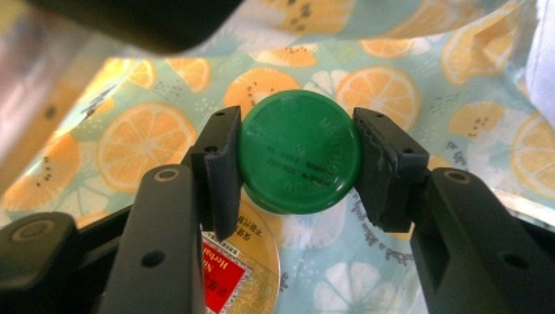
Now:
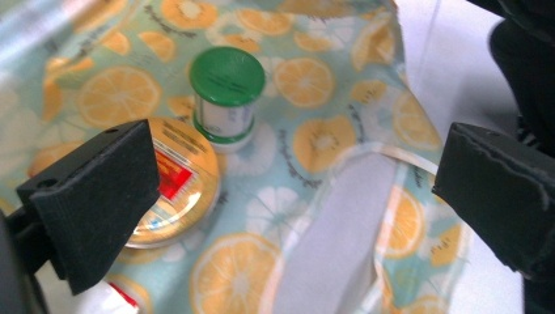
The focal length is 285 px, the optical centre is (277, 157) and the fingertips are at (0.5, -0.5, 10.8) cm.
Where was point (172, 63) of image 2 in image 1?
[206, 91]
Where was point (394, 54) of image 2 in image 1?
[511, 56]
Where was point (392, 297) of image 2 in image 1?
out of view
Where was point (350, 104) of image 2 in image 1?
[450, 140]
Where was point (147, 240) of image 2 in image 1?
out of view
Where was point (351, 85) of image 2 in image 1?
[447, 108]
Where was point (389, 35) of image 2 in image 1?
[509, 33]
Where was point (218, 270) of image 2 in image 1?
out of view
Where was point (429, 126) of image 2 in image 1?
out of view
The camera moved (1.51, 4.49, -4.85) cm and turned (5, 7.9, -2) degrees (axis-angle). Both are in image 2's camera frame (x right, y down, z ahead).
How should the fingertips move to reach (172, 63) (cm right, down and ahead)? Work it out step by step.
Same point in image 1: (206, 91)
Lens distortion: small
Without the rotation = (206, 91) rotated by (-5, -7.9, 2) degrees = (166, 111)
Disparity in y = 111 - 63 = 48 px
Pixels from centre = 111 - 157 = -46 px
Depth = (focal length * move down - pixels from centre * move ahead) / disparity = (285 * 4.49 - (-46) * (-4.85)) / 48 = (1279.65 - 223.1) / 48 = 1056.55 / 48 = 22.0 cm
Right of the camera = (x - centre x) * depth / focal length = (172 - 277) * 22.0 / 285 = -8.1 cm
Down from the camera = (y - centre y) * depth / focal length = (63 - 157) * 22.0 / 285 = -7.3 cm
Offset = (right, down, depth) - fingertips = (-8.1, -7.3, 22.0) - (0.5, -0.5, 10.8) = (-8.6, -6.8, 11.2) cm
Would closing now pinch that exact spot? no
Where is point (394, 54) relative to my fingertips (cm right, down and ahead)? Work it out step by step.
Same point in image 1: (511, 56)
Lens distortion: small
Without the rotation = (511, 56) rotated by (-5, -7.9, 2) degrees = (450, 98)
Disparity in x = 450 - 394 = 56 px
Pixels from centre = 450 - 277 = 173 px
Depth = (focal length * move right - pixels from centre * move ahead) / disparity = (285 * 1.51 - 173 * (-4.85)) / 56 = (430.35 - (-839.05)) / 56 = 1269.4 / 56 = 22.7 cm
Right of the camera = (x - centre x) * depth / focal length = (394 - 277) * 22.7 / 285 = 9.3 cm
Down from the camera = (y - centre y) * depth / focal length = (54 - 157) * 22.7 / 285 = -8.2 cm
Offset = (right, down, depth) - fingertips = (9.3, -8.2, 22.7) - (0.5, -0.5, 10.8) = (8.8, -7.7, 11.9) cm
Would closing now pinch that exact spot? no
